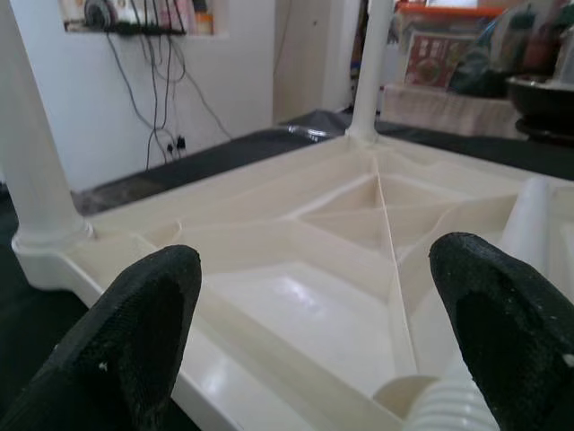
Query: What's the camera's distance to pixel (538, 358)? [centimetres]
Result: 6
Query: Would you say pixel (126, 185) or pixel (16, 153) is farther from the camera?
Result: pixel (126, 185)
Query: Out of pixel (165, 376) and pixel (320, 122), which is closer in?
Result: pixel (165, 376)
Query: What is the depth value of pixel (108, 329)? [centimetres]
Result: 6
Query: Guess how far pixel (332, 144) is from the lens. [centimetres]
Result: 55
